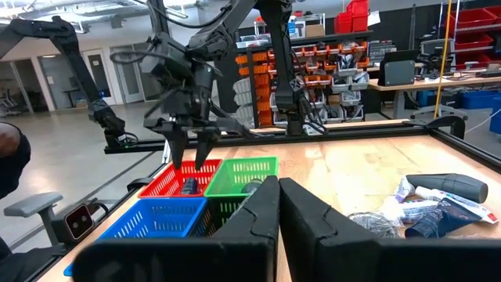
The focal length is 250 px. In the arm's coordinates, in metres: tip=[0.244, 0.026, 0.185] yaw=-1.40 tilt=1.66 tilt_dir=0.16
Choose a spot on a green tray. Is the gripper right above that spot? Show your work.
Green tray: pixel (239, 171)
Where the gripper would land: below the image
Gap right in the image ≈ -0.054 m
Gap up in the image ≈ 0.389 m
Image right, in the arm's axes = (cos(yaw), sin(yaw)) = (cos(-1.40), sin(-1.40)) = (0.170, -0.985)
Image up, in the arm's axes = (-sin(yaw), cos(yaw)) = (0.985, 0.170)
Move = gap right × image right + gap up × image up = -0.054 × (0.170, -0.985) + 0.389 × (0.985, 0.170) = (0.374, 0.119) m
Goal = tip + move = (0.244, 0.026) + (0.374, 0.119) = (0.618, 0.145) m
Length of the move = √(0.374² + 0.119²) = 0.392 m
Lined up (within 0.02 m)? 0.392 ≥ 0.02, so no
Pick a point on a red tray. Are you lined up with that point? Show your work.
Red tray: pixel (166, 186)
Where the gripper would land: below the image
Gap right in the image ≈ -0.199 m
Gap up in the image ≈ 0.359 m
Image right, in the arm's axes = (cos(yaw), sin(yaw)) = (cos(-1.40), sin(-1.40)) = (0.170, -0.985)
Image up, in the arm's axes = (-sin(yaw), cos(yaw)) = (0.985, 0.170)
Move = gap right × image right + gap up × image up = -0.199 × (0.170, -0.985) + 0.359 × (0.985, 0.170) = (0.320, 0.257) m
Goal = tip + move = (0.244, 0.026) + (0.320, 0.257) = (0.564, 0.283) m
Length of the move = √(0.320² + 0.257²) = 0.410 m
Lined up (within 0.02 m)? 0.410 ≥ 0.02, so no
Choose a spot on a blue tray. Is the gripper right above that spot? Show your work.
Blue tray: pixel (162, 218)
Where the gripper would land: below the image
Gap right in the image ≈ -0.172 m
Gap up in the image ≈ 0.255 m
Image right, in the arm's axes = (cos(yaw), sin(yaw)) = (cos(-1.40), sin(-1.40)) = (0.170, -0.985)
Image up, in the arm's axes = (-sin(yaw), cos(yaw)) = (0.985, 0.170)
Move = gap right × image right + gap up × image up = -0.172 × (0.170, -0.985) + 0.255 × (0.985, 0.170) = (0.222, 0.213) m
Goal = tip + move = (0.244, 0.026) + (0.222, 0.213) = (0.466, 0.239) m
Length of the move = √(0.222² + 0.213²) = 0.308 m
Lined up (within 0.02 m)? 0.308 ≥ 0.02, so no
